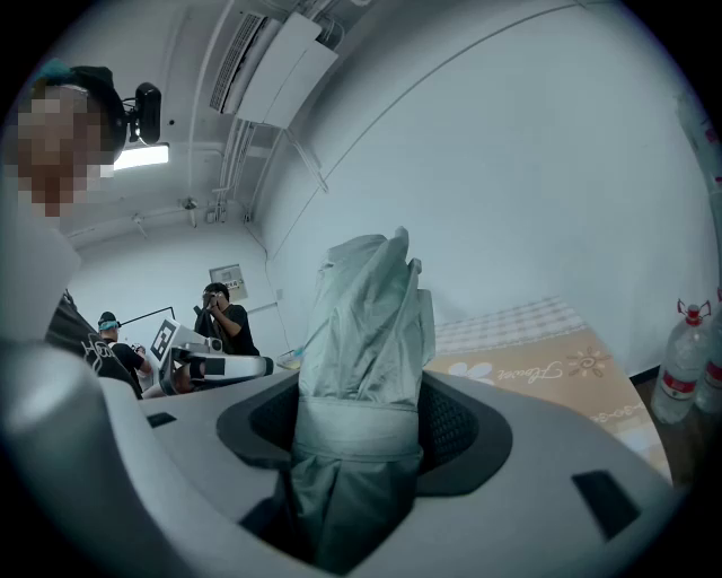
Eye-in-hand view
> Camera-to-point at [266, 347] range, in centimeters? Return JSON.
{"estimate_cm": 232.7}
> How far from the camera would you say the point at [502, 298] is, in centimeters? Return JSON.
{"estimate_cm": 70.7}
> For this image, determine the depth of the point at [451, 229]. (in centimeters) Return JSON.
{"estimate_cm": 81.6}
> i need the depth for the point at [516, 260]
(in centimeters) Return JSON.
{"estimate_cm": 63.0}
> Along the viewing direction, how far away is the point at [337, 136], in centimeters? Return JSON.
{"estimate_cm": 111.1}
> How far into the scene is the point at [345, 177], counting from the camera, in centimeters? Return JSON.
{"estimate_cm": 118.9}
